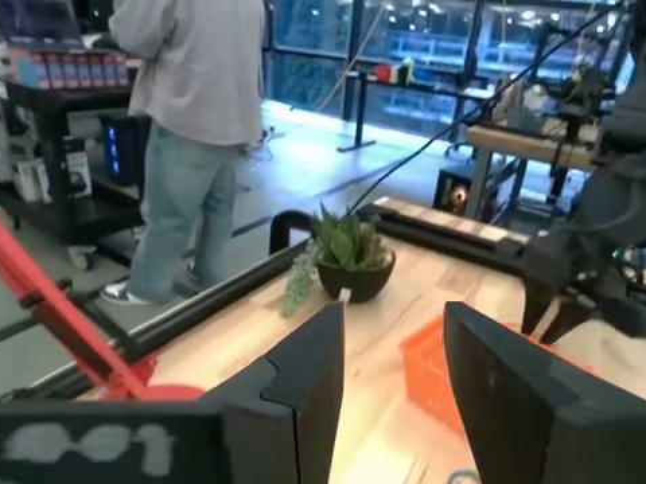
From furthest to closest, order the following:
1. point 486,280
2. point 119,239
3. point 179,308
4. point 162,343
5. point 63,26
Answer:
point 119,239 > point 63,26 > point 486,280 > point 179,308 > point 162,343

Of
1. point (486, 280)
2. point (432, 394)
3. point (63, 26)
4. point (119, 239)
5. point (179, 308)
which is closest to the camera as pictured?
point (432, 394)

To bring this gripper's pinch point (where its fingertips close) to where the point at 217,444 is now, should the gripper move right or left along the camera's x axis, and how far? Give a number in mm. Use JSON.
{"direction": "left", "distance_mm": 28}

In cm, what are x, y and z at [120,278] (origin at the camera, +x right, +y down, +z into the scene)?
(-92.6, 17.1, 207.9)

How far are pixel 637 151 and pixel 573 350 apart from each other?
9.30 inches

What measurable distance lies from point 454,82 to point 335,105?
1.46 metres

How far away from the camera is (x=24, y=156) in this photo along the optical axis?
7.966 feet

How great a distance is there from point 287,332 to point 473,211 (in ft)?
6.27

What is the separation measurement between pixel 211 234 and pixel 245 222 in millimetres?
1055

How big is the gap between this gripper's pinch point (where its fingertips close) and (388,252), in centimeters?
46.0

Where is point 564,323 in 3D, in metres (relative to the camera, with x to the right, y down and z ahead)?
(0.264, 0.089, 0.454)

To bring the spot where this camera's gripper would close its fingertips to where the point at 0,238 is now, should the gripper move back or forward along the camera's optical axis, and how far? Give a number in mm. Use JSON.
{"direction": "forward", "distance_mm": 175}

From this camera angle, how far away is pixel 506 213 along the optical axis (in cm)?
299.8

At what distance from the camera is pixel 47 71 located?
188.1 centimetres

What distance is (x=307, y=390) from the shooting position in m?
0.06

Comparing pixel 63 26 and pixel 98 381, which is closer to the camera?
pixel 98 381

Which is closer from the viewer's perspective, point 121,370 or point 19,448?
point 19,448

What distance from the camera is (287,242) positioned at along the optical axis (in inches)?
28.37

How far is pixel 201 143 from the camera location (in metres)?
1.50

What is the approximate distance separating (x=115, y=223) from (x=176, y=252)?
752mm

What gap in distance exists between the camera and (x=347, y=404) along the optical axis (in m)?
0.40

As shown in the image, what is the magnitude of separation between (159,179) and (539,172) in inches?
119.31

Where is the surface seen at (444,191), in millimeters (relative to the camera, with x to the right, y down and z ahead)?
(756, -313, 2651)

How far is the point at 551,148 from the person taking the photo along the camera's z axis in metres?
1.92

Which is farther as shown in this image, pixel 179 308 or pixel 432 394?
pixel 179 308

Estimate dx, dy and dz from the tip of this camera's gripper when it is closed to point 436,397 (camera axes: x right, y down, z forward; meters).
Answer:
(0.082, 0.118, 0.271)

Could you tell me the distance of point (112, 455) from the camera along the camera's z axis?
0.04 metres
